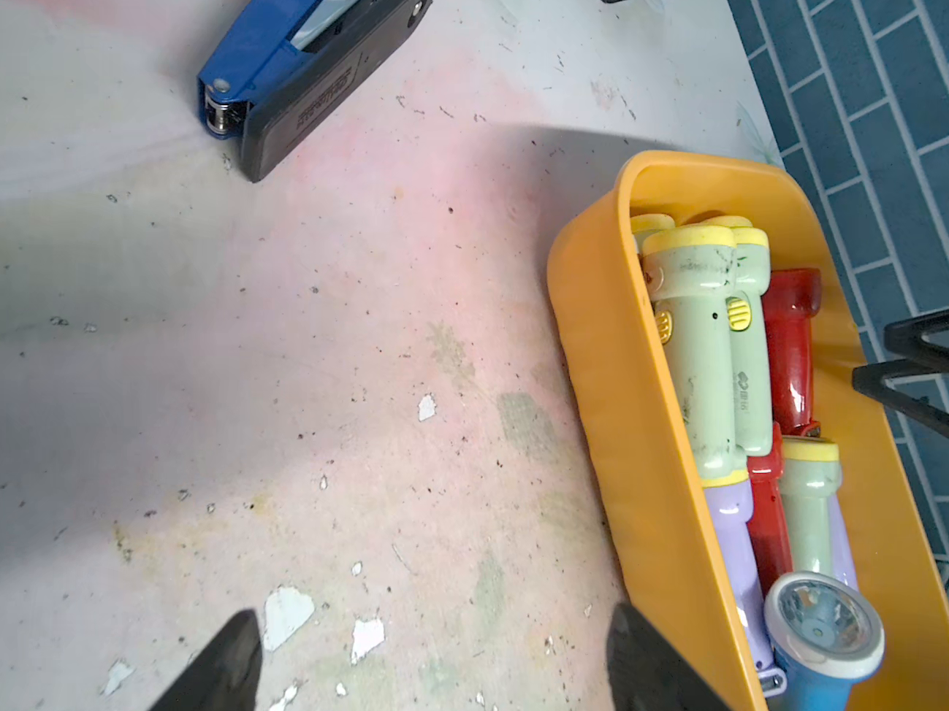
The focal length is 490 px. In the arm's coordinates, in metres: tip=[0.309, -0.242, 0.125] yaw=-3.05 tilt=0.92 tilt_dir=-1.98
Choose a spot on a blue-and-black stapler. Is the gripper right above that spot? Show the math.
Blue-and-black stapler: pixel (330, 16)
Where the gripper would land: (271, 556)
Error right in the picture ≈ -0.004 m
Error up in the picture ≈ 0.218 m
Picture right, in the arm's axes = (cos(yaw), sin(yaw)) = (cos(-3.05), sin(-3.05)) = (-0.996, -0.091)
Picture up, in the arm's axes = (-sin(yaw), cos(yaw)) = (0.091, -0.996)
Move = error right × picture right + error up × picture up = -0.004 × (-0.996, -0.091) + 0.218 × (0.091, -0.996) = (0.024, -0.217) m
Goal = tip + move = (0.309, -0.242) + (0.024, -0.217) = (0.333, -0.459) m
Distance to move = √(0.024² + (-0.217)²) = 0.218 m
Lined up (within 0.02 m)? 0.218 ≥ 0.02, so no
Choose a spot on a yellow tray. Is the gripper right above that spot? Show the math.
Yellow tray: pixel (905, 703)
Where the gripper would land: (271, 556)
Error right in the picture ≈ 0.404 m
Error up in the picture ≈ -0.099 m
Picture right, in the arm's axes = (cos(yaw), sin(yaw)) = (cos(-3.05), sin(-3.05)) = (-0.996, -0.091)
Picture up, in the arm's axes = (-sin(yaw), cos(yaw)) = (0.091, -0.996)
Move = error right × picture right + error up × picture up = 0.404 × (-0.996, -0.091) + (-0.099) × (0.091, -0.996) = (-0.411, 0.062) m
Goal = tip + move = (0.309, -0.242) + (-0.411, 0.062) = (-0.102, -0.180) m
Distance to move = √((-0.411)² + 0.062²) = 0.416 m
Lined up (within 0.02 m)? 0.416 ≥ 0.02, so no
